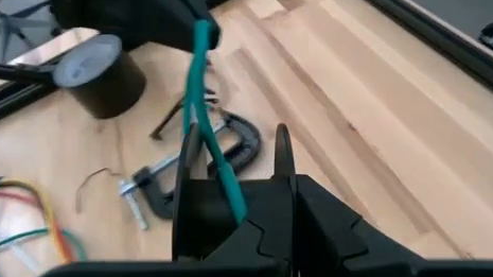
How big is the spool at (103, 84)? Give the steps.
Physical size ≈ 12.1 cm
Edges: (77, 47), (122, 111)
Size in pixels = √((122 - 77)² + (111 - 47)²) = 78 px
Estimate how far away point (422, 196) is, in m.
0.32
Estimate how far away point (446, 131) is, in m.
0.35
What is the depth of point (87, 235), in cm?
40.0
